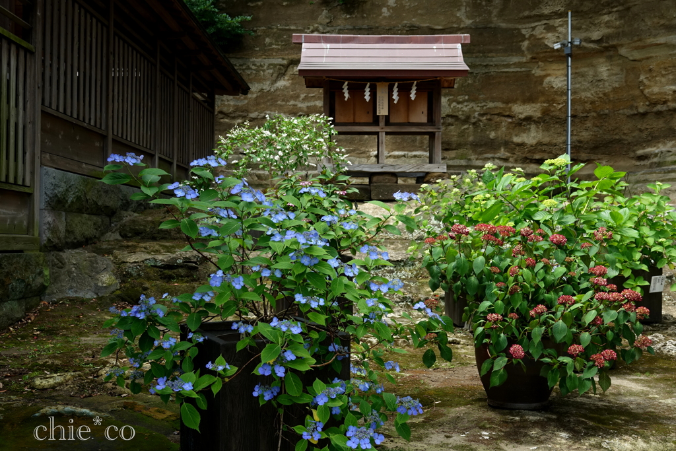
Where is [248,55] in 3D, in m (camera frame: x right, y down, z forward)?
(-2.74, -5.21, 17.14)

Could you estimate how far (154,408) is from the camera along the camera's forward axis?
2807mm

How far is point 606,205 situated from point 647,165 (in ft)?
43.8

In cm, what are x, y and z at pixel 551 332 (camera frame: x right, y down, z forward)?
(106, 53, 279)

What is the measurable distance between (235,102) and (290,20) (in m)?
3.12

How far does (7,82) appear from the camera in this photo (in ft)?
15.3

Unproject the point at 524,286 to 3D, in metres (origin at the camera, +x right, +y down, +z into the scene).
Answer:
(0.96, 0.31, 2.87)

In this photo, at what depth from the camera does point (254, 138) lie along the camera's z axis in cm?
802

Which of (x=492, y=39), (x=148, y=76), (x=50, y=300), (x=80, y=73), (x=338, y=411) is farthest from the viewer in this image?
(x=492, y=39)

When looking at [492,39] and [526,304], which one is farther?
[492,39]

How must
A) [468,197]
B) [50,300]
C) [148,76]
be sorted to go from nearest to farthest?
1. [468,197]
2. [50,300]
3. [148,76]

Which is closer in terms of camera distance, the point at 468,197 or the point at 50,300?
the point at 468,197

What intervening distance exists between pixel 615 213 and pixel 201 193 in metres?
2.74

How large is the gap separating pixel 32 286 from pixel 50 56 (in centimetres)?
230

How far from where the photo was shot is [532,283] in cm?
290

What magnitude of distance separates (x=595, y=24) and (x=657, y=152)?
4.40m

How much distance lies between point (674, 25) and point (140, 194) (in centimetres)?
1756

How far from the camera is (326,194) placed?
258 centimetres

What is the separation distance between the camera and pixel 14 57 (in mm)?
4723

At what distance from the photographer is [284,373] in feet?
5.61

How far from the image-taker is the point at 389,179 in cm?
952

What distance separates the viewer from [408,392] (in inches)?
135

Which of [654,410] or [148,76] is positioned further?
[148,76]
